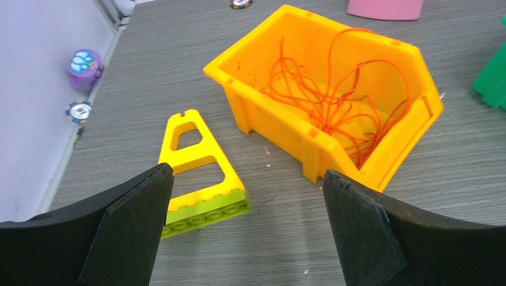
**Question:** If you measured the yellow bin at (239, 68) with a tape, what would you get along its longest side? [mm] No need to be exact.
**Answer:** That's around 180 millimeters.

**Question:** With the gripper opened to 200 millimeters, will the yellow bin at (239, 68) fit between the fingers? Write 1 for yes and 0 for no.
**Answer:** 1

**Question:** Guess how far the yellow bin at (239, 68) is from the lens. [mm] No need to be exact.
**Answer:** Roughly 259 millimeters.

